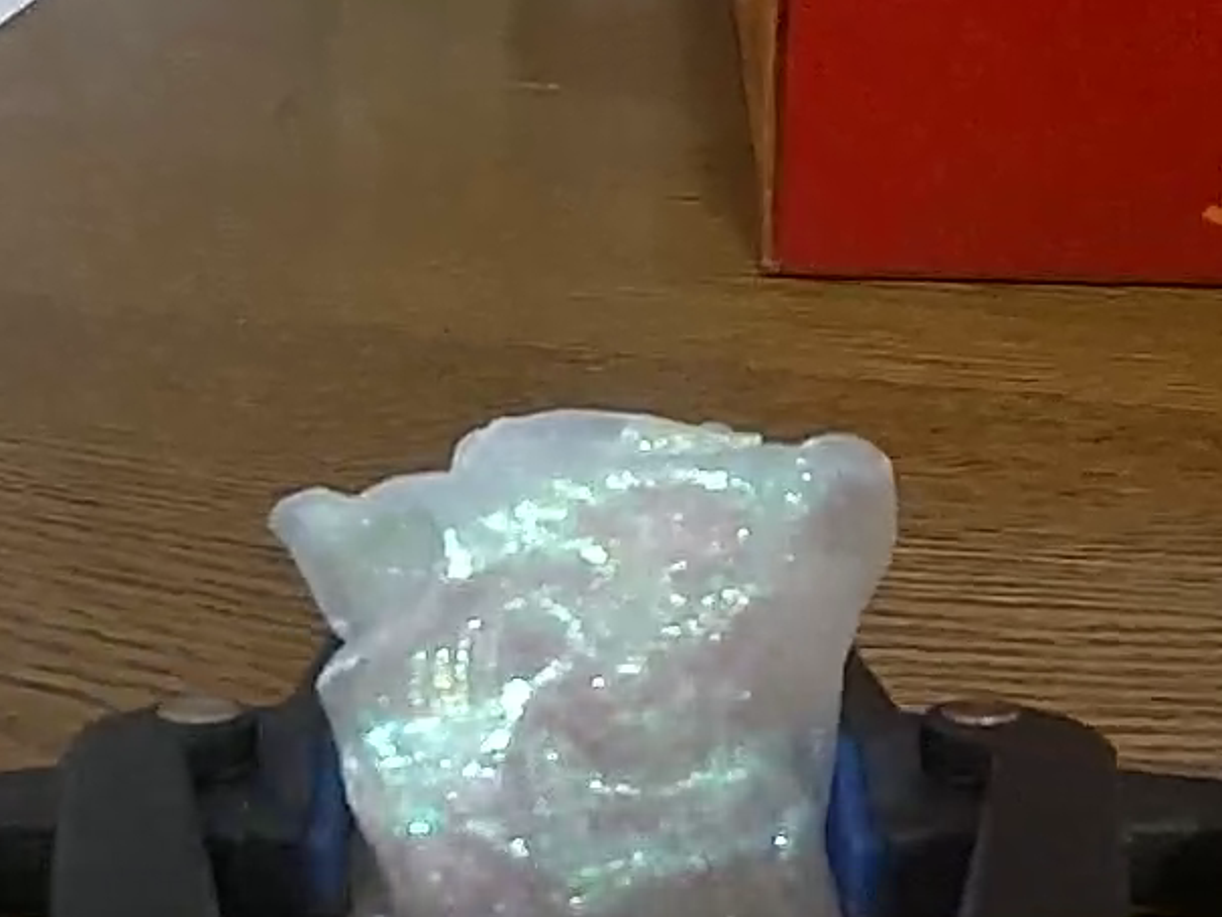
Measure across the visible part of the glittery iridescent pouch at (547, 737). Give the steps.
Real span ≈ 3.8 cm
Endpoints: (333, 739), (836, 735)
Span in pixels = √((836 - 333)² + (739 - 735)²) = 503 px
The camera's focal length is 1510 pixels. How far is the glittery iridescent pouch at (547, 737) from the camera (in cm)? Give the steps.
Distance from the camera = focal length × real span / span in pixels = 1510 × 3.8 / 503 = 11.4 cm
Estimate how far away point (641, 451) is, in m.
0.121
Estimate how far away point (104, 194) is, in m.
0.325
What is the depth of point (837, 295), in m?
0.287
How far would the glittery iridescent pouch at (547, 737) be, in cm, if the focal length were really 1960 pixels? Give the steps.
Distance from the camera = focal length × real span / span in pixels = 1960 × 3.8 / 503 = 14.8 cm
